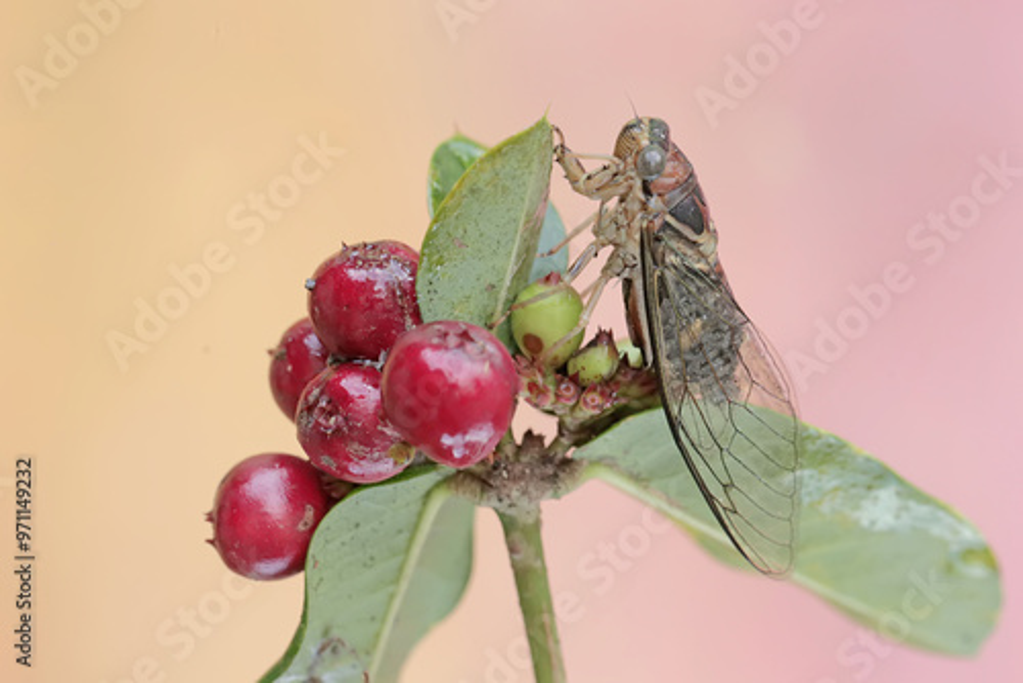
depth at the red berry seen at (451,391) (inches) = 5
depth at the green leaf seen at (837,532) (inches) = 6
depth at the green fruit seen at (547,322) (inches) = 5
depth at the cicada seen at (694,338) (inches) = 6
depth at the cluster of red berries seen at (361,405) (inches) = 5
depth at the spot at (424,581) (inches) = 6
